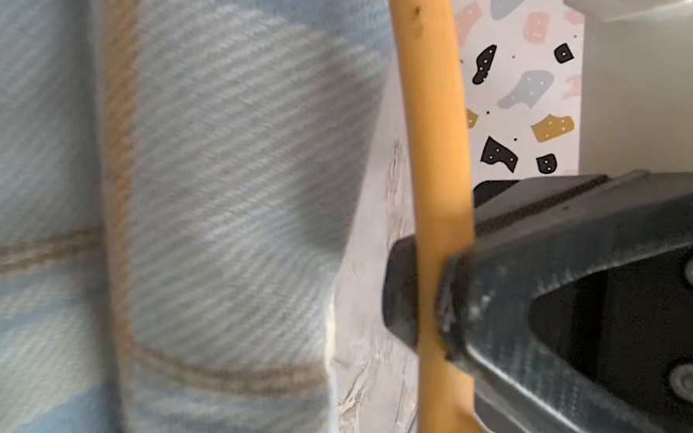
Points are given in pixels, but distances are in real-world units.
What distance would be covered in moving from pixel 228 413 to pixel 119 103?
0.064 m

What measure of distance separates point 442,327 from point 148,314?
58 mm

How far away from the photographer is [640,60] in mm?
148

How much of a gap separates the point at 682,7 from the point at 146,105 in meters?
0.125

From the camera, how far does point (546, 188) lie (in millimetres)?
137

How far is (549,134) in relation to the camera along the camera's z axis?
645mm

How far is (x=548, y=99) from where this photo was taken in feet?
2.092

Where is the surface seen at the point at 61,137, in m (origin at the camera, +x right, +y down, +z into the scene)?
(-0.059, -0.015, 0.100)

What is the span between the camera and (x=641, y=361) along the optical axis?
119 mm

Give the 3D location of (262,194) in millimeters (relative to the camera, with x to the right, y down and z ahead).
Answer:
(-17, -4, 99)

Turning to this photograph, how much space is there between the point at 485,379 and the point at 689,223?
0.051 m

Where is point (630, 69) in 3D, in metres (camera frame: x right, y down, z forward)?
(0.071, -0.035, 0.149)

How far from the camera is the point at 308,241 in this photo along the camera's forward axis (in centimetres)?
10.6

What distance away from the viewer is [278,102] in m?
0.095

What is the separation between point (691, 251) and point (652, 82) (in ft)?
0.167

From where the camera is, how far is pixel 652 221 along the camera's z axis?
0.344ft

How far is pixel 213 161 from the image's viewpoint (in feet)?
0.308
